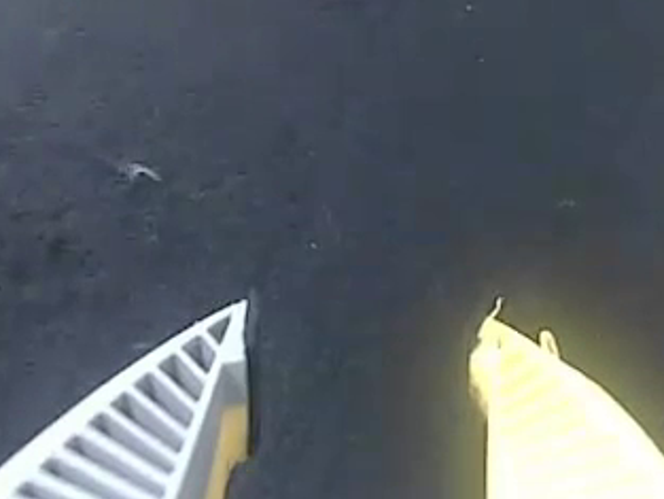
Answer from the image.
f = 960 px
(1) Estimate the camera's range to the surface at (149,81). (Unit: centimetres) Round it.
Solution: 35 cm
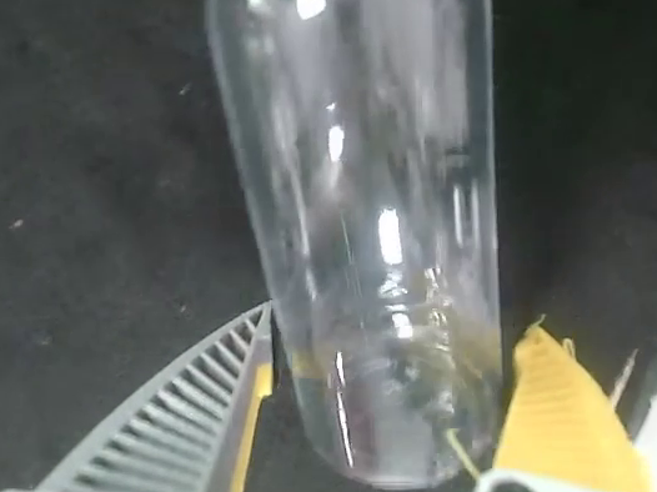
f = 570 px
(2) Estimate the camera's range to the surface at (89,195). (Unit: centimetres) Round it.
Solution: 13 cm
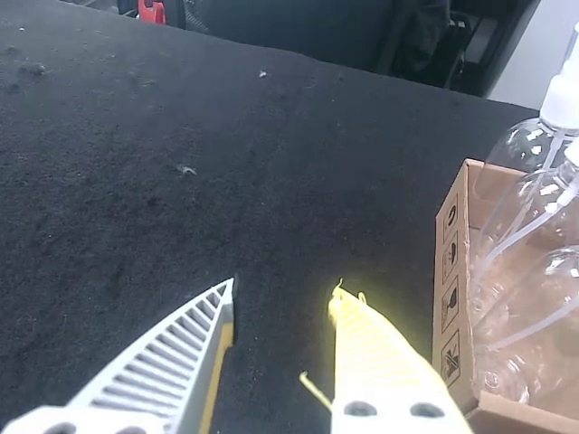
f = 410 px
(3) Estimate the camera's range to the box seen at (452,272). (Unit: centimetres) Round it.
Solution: 22 cm
